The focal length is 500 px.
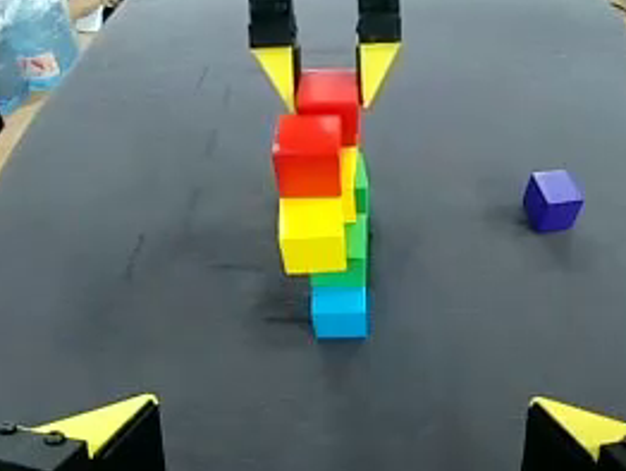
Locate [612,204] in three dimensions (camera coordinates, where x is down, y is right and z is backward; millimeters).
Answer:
(-23, 231, -340)

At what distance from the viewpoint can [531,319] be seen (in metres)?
0.29

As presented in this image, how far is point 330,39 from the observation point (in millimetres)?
507

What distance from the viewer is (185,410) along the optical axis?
27.2 centimetres

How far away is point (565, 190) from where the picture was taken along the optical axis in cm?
31.2

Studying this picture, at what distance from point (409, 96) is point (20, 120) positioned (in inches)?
75.17

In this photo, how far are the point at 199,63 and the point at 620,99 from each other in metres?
0.43

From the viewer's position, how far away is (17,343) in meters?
0.30

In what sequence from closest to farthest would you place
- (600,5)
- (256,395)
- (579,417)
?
(579,417) → (256,395) → (600,5)

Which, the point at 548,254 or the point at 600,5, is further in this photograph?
the point at 600,5

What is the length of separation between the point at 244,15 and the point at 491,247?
0.41 metres

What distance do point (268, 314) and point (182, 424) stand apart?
86mm

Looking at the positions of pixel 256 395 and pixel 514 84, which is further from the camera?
pixel 514 84

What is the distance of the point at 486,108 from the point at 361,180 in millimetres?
197

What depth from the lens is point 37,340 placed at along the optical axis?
0.996ft

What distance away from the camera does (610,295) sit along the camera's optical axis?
0.29 m

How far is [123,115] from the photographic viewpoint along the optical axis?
1.479ft

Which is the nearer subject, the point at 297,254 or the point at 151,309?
the point at 297,254

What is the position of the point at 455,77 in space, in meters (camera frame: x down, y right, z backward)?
(-0.151, 0.135, -0.452)

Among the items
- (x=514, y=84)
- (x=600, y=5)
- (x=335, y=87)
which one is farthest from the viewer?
(x=600, y=5)

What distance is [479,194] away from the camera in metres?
0.36

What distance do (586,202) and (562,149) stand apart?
60 millimetres

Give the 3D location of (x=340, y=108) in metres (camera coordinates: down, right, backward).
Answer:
(-0.062, 0.013, -0.241)
